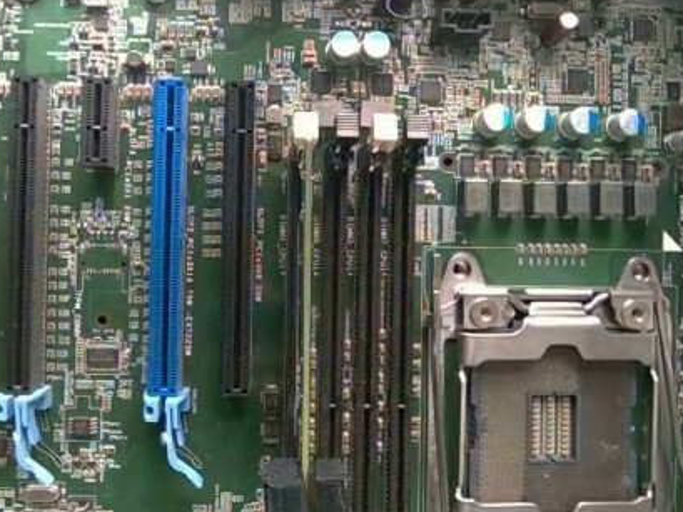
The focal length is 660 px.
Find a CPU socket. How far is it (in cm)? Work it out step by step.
Position in the image: (558, 407)
Edge pixels: (428, 421), (680, 426)
Apparent span = √((680 - 428)² + (426 - 421)²) = 252 px
Real span ≈ 7.7 cm
Depth = focal length × real span / apparent span = 660 × 7.7 / 252 = 20.2 cm
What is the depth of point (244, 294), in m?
0.194
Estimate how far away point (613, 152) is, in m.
0.204
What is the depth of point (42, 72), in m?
0.197
